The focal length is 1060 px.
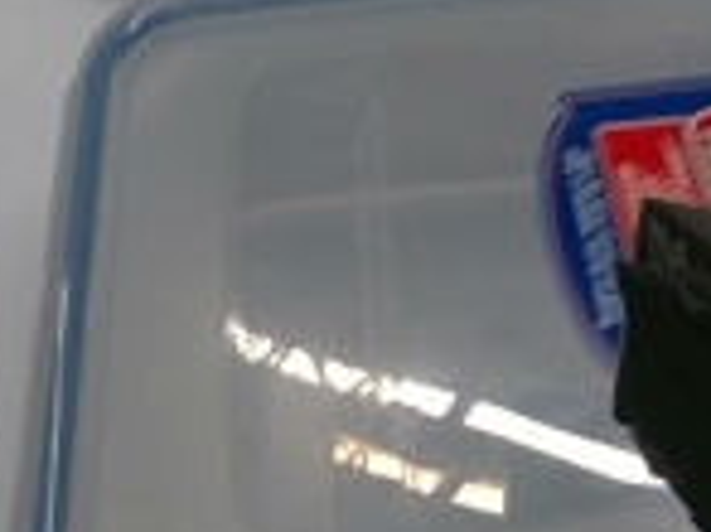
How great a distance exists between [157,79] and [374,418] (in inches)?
3.23

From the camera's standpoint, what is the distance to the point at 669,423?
0.313ft

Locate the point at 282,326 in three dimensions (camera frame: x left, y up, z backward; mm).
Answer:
(16, -13, -230)

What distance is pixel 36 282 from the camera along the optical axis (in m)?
0.239

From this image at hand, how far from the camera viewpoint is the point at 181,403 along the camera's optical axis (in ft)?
0.726

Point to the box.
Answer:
(350, 118)

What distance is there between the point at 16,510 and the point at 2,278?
0.189 ft

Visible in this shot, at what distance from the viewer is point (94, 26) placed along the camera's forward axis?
0.280 meters

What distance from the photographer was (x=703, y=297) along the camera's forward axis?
0.298ft

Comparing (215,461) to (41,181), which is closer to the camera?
(215,461)

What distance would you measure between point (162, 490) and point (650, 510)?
0.093 m

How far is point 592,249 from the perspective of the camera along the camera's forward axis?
0.486 ft

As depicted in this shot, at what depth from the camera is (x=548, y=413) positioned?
0.712 feet

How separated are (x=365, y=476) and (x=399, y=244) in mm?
54

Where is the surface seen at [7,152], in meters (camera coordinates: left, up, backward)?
(0.089, 0.029, -0.260)

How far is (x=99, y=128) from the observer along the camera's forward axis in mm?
175
